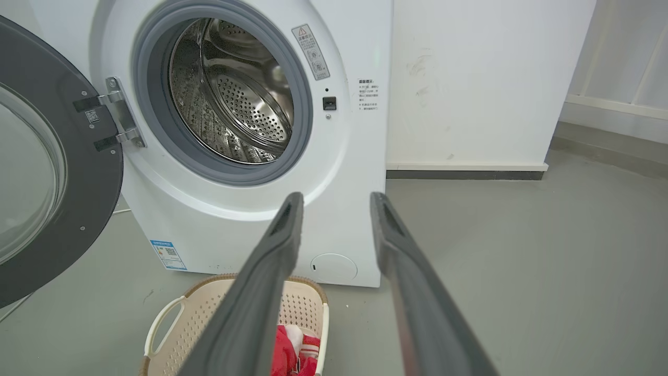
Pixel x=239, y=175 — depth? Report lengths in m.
0.553 meters
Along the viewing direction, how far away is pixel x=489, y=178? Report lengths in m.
1.090 meters
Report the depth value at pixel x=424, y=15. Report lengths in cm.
83.2 centimeters
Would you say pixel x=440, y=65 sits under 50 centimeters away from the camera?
nope
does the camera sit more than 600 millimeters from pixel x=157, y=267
yep
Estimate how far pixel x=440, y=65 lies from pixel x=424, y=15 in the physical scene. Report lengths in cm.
17.0 centimeters
